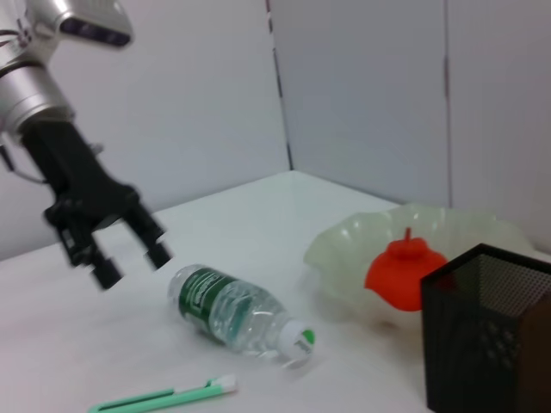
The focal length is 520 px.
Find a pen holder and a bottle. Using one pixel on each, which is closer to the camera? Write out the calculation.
Pen holder: at (505, 382), depth ≈ 32.4 cm
Bottle: at (236, 311), depth ≈ 48.1 cm
Comparison: 32.4 < 48.1
Closer to the camera: pen holder
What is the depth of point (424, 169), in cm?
72.3
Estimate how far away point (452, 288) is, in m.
0.380
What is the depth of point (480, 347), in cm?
33.0
